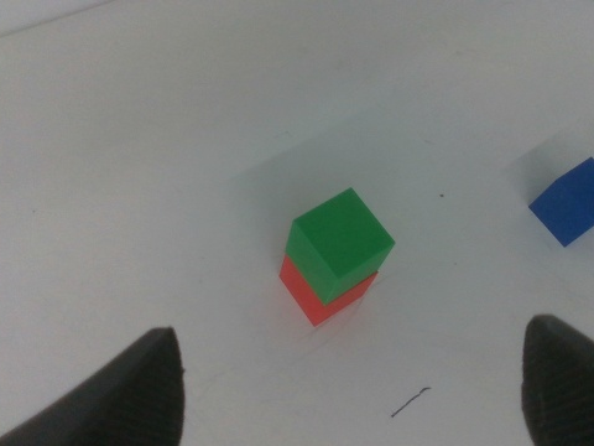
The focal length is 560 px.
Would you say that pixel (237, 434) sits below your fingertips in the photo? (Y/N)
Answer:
Y.
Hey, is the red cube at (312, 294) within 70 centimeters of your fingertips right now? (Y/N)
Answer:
Y
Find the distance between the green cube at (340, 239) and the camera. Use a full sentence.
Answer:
Looking through the camera, the green cube at (340, 239) is about 35.5 centimeters away.
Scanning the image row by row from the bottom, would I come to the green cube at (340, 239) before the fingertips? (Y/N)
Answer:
N.
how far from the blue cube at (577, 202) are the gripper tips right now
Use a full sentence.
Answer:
The gap from the gripper tips to the blue cube at (577, 202) is around 42.4 centimeters.
